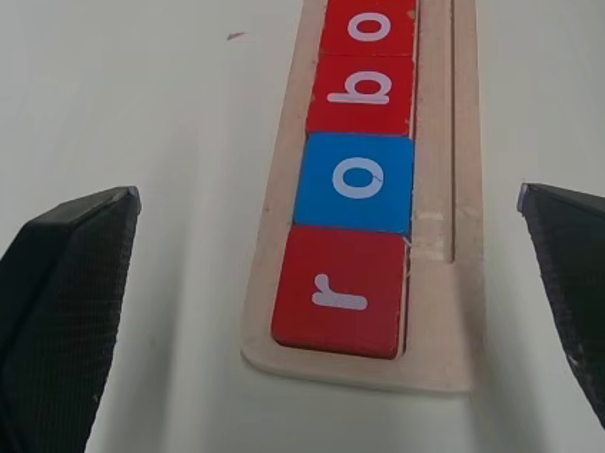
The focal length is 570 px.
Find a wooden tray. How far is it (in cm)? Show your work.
Pixel: (446, 167)
Opposite edges: (272, 159), (480, 162)
Span in pixels = sqrt((480 - 272)^2 + (162 - 159)^2) = 208 px
True span: about 5.5 cm
Distance = focal length * true span / span in pixels = 570 * 5.5 / 208 = 15.1 cm
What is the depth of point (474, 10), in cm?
17.8
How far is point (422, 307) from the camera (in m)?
0.126
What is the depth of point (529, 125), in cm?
15.6
